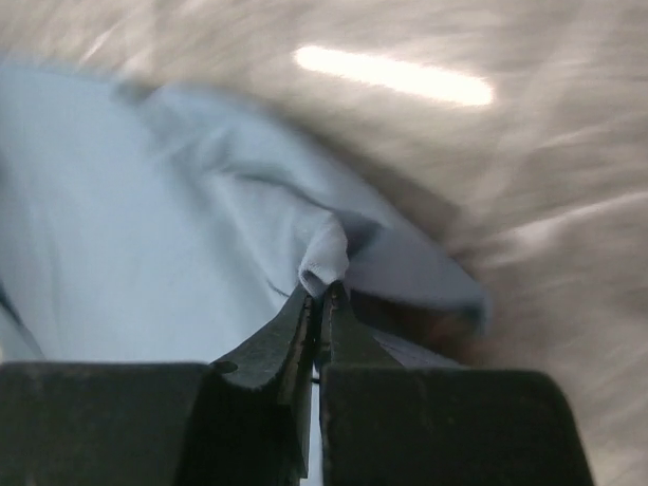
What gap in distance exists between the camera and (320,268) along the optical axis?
142 mm

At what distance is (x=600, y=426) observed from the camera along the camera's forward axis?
178 mm

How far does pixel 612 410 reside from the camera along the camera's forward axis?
174mm

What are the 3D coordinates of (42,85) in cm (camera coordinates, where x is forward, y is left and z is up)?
(34.6, 23.3, 13.1)

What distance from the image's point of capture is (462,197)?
18.7cm

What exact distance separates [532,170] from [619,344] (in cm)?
8.1

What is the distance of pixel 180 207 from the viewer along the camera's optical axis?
0.929 feet

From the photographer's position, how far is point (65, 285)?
0.405m

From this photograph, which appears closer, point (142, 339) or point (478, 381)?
point (478, 381)

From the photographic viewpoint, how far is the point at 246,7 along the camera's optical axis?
224mm

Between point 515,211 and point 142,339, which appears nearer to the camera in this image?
point 515,211

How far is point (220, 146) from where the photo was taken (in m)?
0.248

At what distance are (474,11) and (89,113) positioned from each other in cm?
28.4

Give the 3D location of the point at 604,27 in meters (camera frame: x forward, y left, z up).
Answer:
(0.145, -0.102, 0.078)

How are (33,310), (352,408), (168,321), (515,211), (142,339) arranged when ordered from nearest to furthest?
1. (352,408)
2. (515,211)
3. (168,321)
4. (142,339)
5. (33,310)

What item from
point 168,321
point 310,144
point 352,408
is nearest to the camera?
point 352,408

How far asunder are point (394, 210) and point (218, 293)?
0.146m

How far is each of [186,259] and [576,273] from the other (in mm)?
236

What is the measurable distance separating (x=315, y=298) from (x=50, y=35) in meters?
0.345

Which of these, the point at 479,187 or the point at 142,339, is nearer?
the point at 479,187

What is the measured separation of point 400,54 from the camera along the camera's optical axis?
0.186 metres

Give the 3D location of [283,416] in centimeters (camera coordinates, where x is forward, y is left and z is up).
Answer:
(5.4, 0.5, -2.2)

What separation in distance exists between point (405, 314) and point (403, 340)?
15 millimetres
